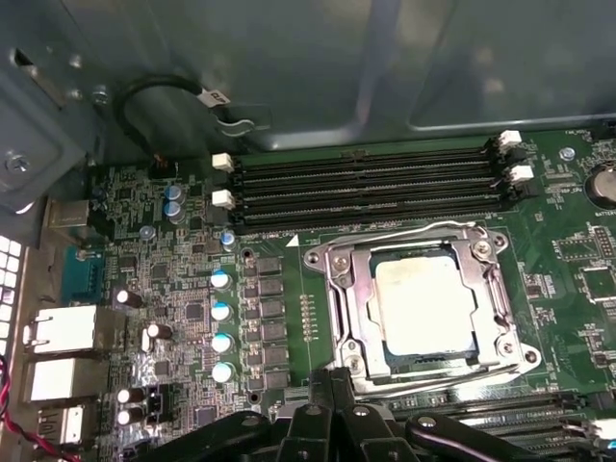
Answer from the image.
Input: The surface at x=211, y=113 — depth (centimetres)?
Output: Looks like 18.0 cm.
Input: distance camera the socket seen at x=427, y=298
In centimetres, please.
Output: 17.6 cm from the camera.
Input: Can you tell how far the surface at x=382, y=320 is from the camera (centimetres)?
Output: Estimated at 17.3 cm.
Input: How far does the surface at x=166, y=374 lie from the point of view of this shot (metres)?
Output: 0.171 m, roughly.
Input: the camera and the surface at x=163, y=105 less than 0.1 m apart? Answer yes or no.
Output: no
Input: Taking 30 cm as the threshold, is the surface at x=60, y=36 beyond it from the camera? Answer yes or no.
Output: no
